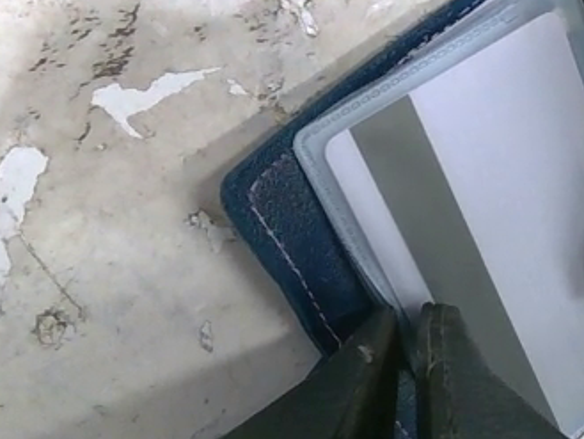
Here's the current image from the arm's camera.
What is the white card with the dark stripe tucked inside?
It is inside a clear sleeve on a dark blue stitched holder.
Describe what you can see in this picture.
Your dark gripper fingers are at the edge of a dark blue stitched holder with a white, grey-striped card in a clear sleeve, lying on a worn, pale surface with peeling patches.
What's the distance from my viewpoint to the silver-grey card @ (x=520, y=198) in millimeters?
150 mm
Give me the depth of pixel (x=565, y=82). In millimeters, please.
151 mm
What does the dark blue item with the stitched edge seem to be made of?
Leather or imitation leather
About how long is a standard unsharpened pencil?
About 19 cm
